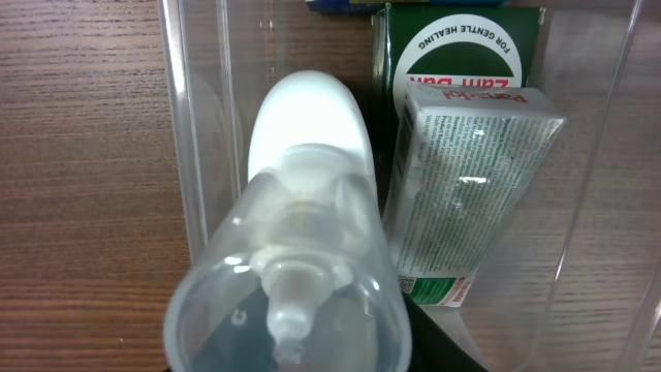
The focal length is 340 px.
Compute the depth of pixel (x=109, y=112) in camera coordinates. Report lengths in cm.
17.0 centimeters
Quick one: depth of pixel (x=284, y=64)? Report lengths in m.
0.165 meters
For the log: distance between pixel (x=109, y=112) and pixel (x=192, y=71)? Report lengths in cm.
4.9 centimeters
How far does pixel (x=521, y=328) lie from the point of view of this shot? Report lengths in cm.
21.9 centimeters
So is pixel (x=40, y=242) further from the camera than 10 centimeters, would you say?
yes
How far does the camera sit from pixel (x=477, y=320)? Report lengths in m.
0.217 meters
